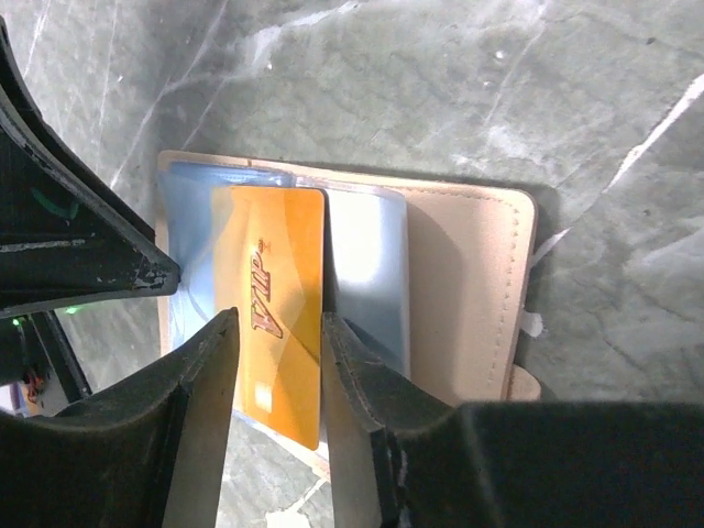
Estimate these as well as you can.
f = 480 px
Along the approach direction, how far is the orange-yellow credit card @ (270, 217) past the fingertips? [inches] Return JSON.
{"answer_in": 1.2}
